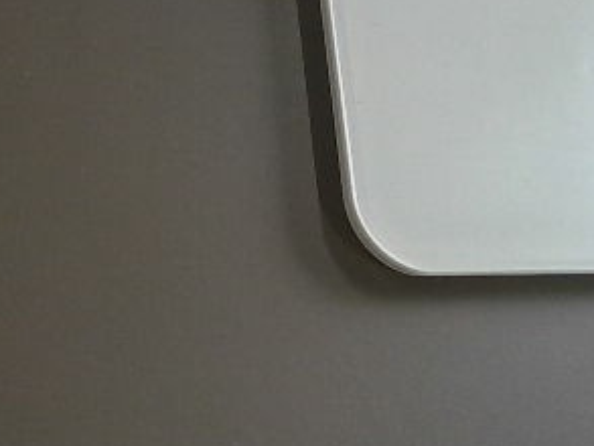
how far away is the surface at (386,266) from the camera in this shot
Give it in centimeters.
Around 39.8 centimeters.
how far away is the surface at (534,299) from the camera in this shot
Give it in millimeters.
Its depth is about 426 millimeters.
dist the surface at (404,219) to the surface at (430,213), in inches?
Roughly 0.6 inches.
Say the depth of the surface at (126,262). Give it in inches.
Depth: 13.9 inches.
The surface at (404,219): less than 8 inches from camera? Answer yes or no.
no
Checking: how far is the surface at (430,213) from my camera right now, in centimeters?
Its depth is about 41.5 centimeters.
